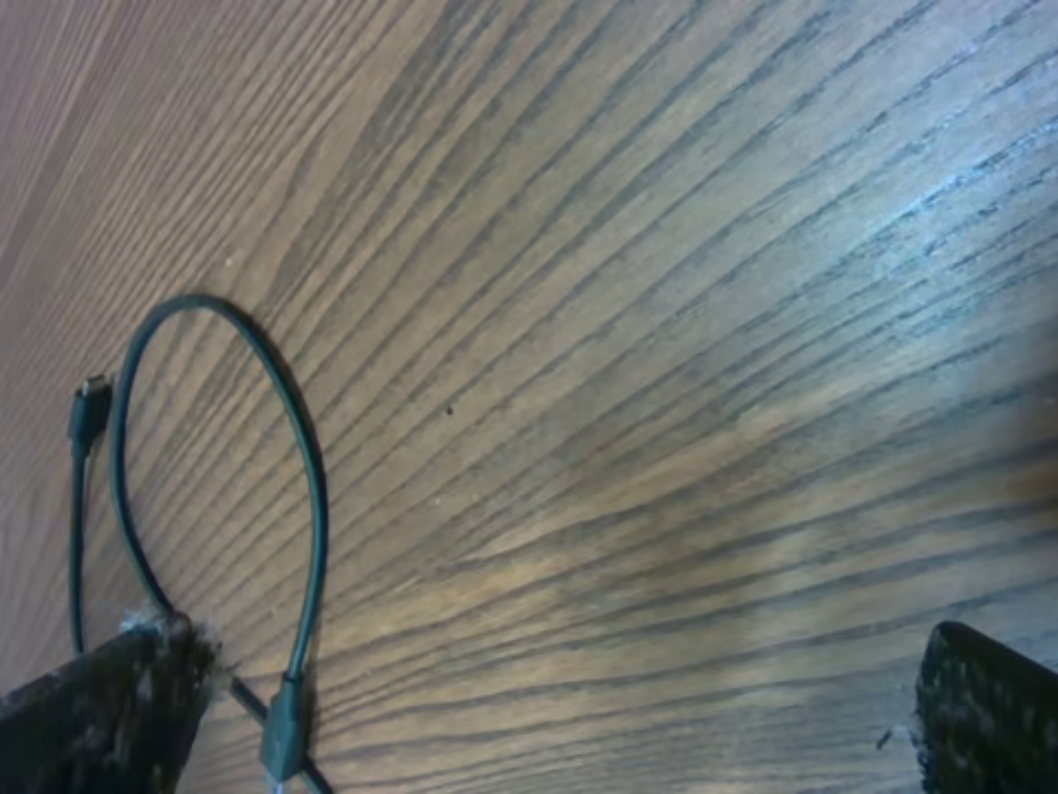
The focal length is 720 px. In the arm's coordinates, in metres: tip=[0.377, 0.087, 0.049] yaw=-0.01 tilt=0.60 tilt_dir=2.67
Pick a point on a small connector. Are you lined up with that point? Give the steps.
Small connector: at (93, 393)
Going straight down, the gripper lands at: (728, 524)
Error right in the image ≈ -0.259 m
Error up in the image ≈ 0.001 m
Image right, in the arm's axes = (cos(yaw), sin(yaw)) = (cos(-0.01), sin(-0.01)) = (1.000, -0.010)
Image up, in the arm's axes = (-sin(yaw), cos(yaw)) = (0.010, 1.000)
Move = error right * image right + error up * image up = -0.259 * (1.000, -0.010) + 0.001 * (0.010, 1.000) = (-0.259, 0.004) m
New position = tip + move = (0.377, 0.087) + (-0.259, 0.004) = (0.118, 0.091) m
Length of the move = sqrt((-0.259)^2 + 0.004^2) = 0.259 m
Lined up (within 0.02 m)? 0.259 >= 0.02, so no
